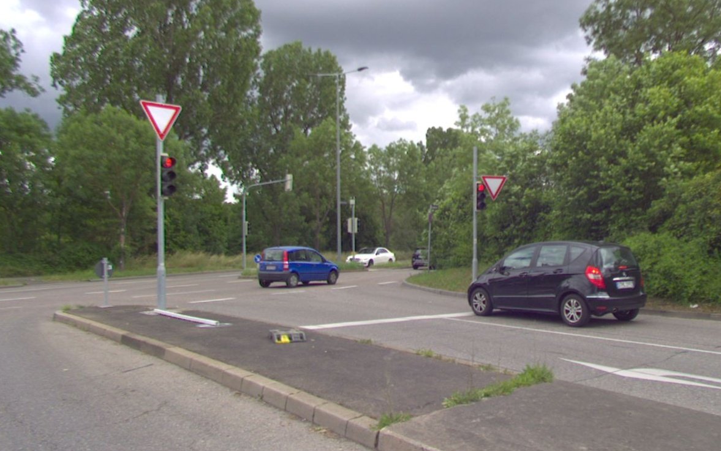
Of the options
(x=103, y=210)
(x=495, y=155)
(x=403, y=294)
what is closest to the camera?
(x=403, y=294)

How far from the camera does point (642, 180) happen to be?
14804 mm

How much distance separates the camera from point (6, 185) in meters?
46.3

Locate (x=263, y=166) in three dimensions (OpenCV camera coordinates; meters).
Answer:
(-10.05, -6.02, 66.68)

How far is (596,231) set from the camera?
17249 millimetres

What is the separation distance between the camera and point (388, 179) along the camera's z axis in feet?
193

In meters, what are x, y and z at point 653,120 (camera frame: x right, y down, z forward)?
(7.72, -2.71, 15.34)

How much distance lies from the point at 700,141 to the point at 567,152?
3310 mm

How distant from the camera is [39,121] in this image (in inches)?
1697

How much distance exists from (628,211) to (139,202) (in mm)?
36769

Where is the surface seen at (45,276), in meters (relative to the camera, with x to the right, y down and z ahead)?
(-16.66, 2.67, 35.10)

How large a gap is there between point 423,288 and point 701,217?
31.8ft

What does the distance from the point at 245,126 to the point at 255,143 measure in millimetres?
10628

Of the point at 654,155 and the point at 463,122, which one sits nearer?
the point at 654,155

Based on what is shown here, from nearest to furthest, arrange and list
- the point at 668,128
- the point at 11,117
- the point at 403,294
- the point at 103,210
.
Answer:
the point at 668,128 → the point at 403,294 → the point at 11,117 → the point at 103,210

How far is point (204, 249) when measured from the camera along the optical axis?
2294 inches

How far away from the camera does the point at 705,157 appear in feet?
47.9

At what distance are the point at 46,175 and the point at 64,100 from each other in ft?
38.5

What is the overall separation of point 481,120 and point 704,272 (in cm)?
1249

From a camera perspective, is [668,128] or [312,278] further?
[312,278]

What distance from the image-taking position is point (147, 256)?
53.6m

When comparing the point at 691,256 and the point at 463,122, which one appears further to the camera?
the point at 463,122

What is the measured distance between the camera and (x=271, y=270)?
22.3 m
